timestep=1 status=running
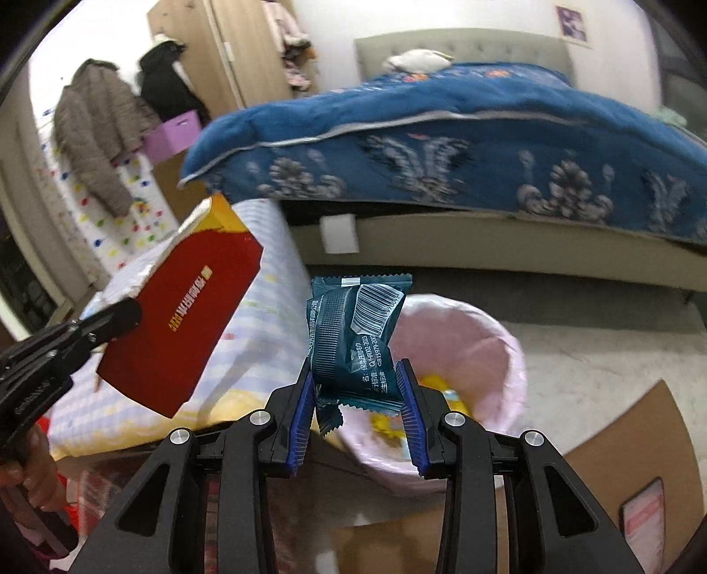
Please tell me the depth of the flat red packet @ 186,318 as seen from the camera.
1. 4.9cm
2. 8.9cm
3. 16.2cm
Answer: 3.
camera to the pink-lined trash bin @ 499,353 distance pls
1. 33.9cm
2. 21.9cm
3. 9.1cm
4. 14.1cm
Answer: 1.
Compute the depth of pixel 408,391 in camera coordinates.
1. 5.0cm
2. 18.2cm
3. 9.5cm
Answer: 3.
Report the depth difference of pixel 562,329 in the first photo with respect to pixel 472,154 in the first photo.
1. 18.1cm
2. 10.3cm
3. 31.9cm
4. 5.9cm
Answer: 1.
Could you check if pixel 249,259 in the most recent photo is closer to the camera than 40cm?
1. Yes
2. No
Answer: 1.
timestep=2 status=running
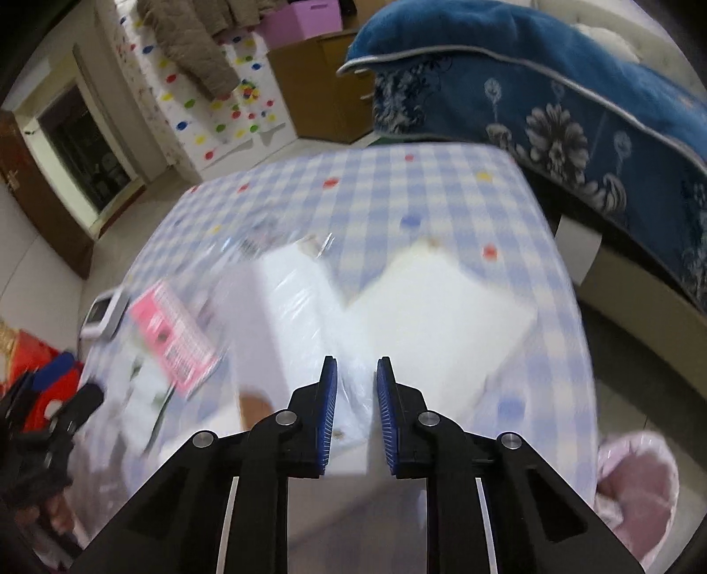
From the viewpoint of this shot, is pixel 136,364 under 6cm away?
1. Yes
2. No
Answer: 2.
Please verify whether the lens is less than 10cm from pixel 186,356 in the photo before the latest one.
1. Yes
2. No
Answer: 2.
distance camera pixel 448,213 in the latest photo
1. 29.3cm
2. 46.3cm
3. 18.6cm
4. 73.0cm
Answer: 3.
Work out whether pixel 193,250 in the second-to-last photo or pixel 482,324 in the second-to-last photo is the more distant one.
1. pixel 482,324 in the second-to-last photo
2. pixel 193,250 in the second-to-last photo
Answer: 1.
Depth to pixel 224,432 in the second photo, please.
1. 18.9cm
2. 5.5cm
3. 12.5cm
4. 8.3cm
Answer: 3.
